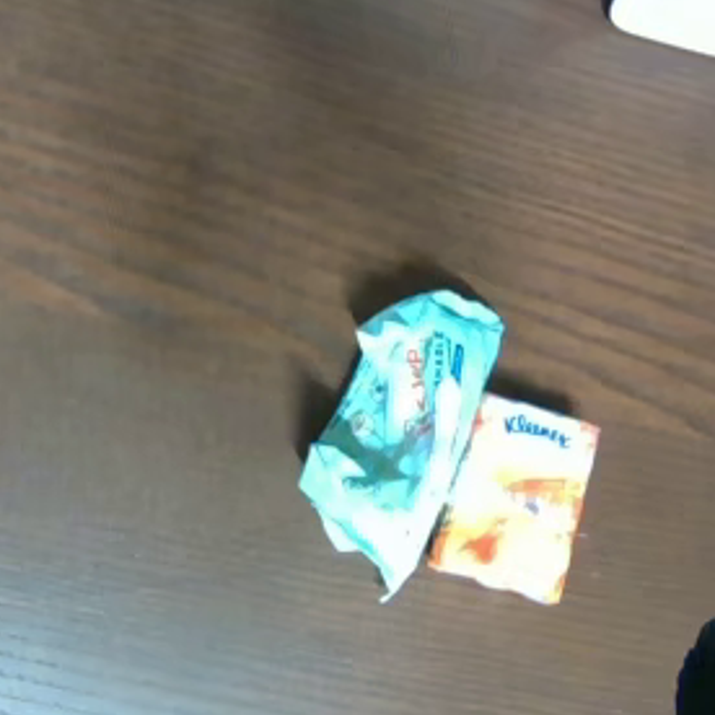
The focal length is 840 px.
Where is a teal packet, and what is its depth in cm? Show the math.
Location: (376, 483)
Endpoints: (348, 551), (450, 294)
Apparent size = √((450 - 348)² + (551 - 294)²) = 277 px
True size ≈ 10.9 cm
Depth = focal length × true size / apparent size = 840 × 10.9 / 277 = 33.1 cm
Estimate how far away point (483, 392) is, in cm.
33.6
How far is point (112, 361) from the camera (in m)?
0.344
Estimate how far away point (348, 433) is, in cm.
32.5
